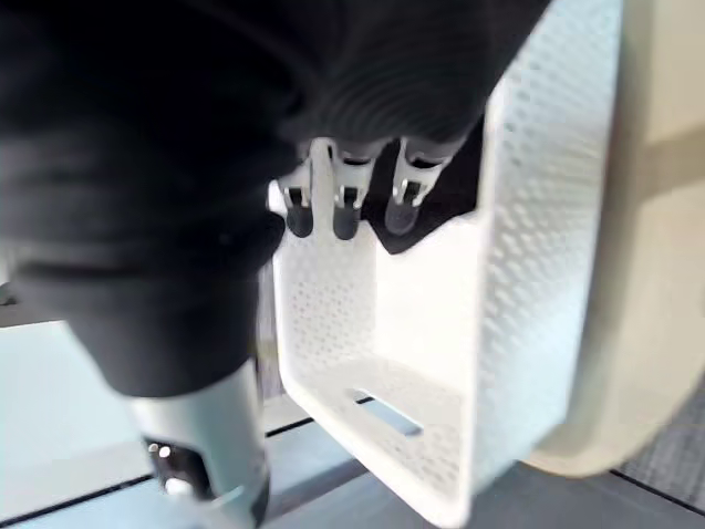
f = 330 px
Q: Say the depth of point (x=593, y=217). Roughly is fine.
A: 9 in
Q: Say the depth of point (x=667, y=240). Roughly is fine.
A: 8 in
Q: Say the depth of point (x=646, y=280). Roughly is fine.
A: 8 in
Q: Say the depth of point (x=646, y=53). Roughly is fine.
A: 7 in
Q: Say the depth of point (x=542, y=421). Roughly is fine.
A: 9 in
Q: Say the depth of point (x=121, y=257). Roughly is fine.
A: 2 in
